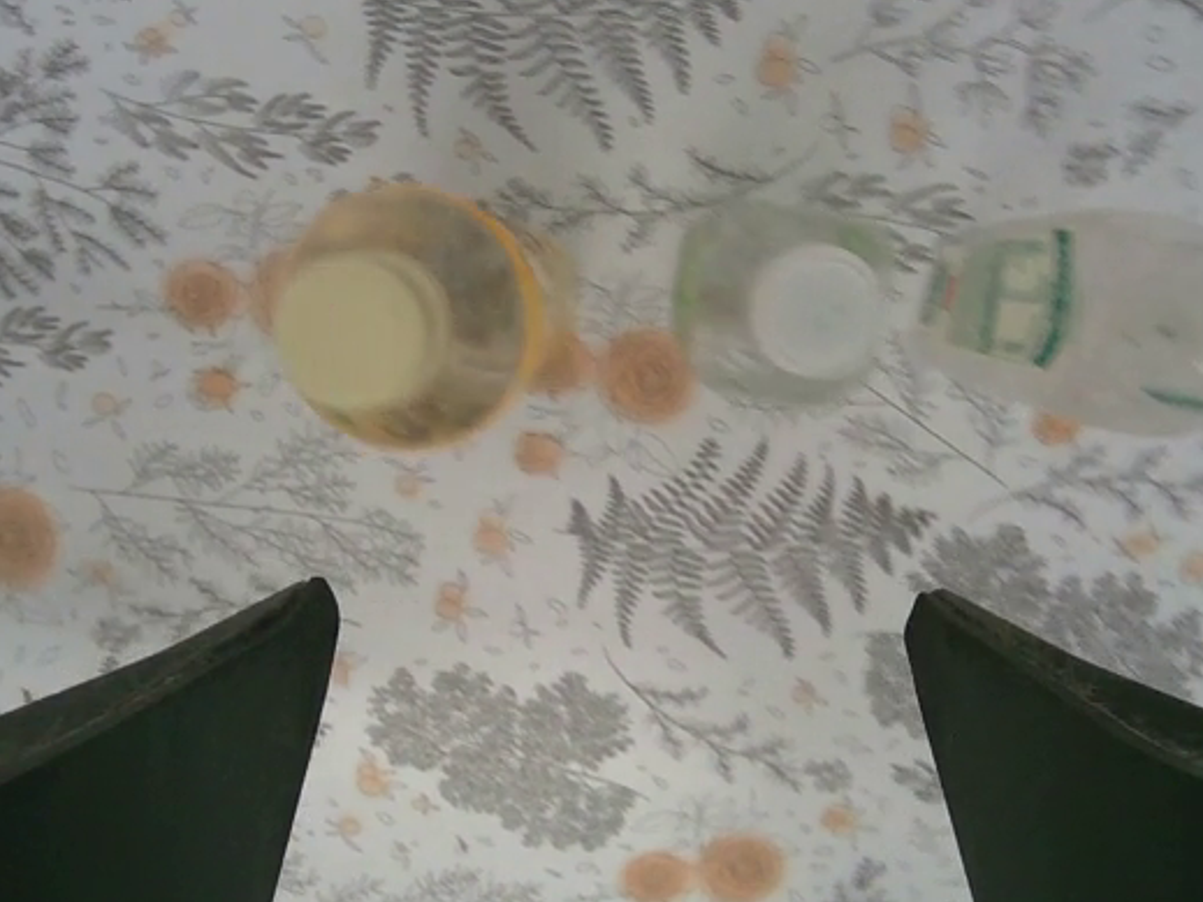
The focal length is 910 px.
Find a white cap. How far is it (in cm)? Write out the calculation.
Location: (812, 311)
Endpoints: (749, 313), (884, 313)
Size in pixels = 884 - 749 = 135 px
True size ≈ 3.3 cm
Depth = focal length · true size / size in pixels = 910 · 3.3 / 135 = 22.2 cm
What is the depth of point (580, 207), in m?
0.367
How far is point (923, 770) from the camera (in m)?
0.421
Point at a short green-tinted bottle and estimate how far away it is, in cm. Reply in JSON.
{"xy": [708, 307], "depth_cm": 27.3}
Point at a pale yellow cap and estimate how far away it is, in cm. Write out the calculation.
Location: (360, 328)
Endpoints: (286, 368), (440, 291)
Size in pixels = √((440 - 286)² + (368 - 291)²) = 172 px
True size ≈ 3.2 cm
Depth = focal length · true size / size in pixels = 910 · 3.2 / 172 = 16.9 cm
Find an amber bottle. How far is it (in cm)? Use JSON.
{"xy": [492, 335], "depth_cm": 19.6}
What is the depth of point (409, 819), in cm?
42.8
